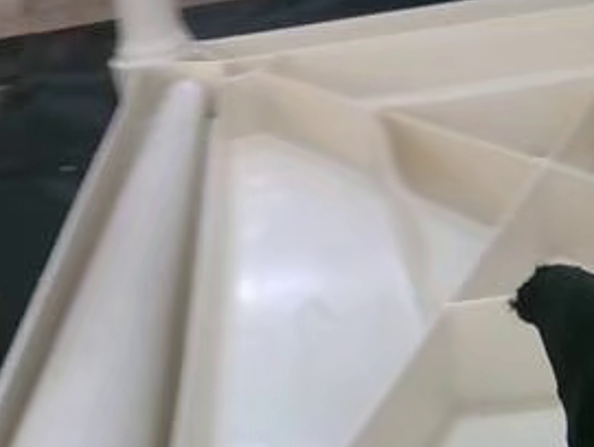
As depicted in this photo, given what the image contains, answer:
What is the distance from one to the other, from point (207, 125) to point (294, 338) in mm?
178

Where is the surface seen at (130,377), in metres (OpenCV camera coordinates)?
(-0.042, 0.039, 0.227)

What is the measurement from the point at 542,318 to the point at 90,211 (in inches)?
9.58

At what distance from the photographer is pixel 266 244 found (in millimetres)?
342

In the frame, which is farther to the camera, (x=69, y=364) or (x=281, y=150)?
(x=281, y=150)

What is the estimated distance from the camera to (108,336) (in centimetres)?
24.4

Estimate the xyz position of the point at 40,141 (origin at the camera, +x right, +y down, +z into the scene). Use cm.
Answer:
(-15.0, -4.8, 51.3)

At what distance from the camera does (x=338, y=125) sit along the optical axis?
409mm

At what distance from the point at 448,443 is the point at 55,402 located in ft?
0.32

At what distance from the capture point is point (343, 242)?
0.34m

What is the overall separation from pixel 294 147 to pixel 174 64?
0.11 meters

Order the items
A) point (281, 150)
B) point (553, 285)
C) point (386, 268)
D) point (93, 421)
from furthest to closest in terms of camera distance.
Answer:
point (281, 150) > point (386, 268) > point (93, 421) > point (553, 285)

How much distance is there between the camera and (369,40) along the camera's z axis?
1.575ft

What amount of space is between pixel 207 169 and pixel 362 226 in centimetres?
7.7

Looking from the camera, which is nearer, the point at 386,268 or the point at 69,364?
the point at 69,364

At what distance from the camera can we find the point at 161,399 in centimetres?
22.5

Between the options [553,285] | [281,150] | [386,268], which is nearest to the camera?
[553,285]

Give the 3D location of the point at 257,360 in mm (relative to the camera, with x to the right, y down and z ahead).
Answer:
(-12, 41, 273)

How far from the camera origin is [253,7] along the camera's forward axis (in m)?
0.75

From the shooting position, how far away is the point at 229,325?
0.947 ft

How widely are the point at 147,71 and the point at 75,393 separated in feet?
1.03

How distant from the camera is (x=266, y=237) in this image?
1.134ft

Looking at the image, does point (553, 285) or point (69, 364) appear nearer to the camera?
point (553, 285)
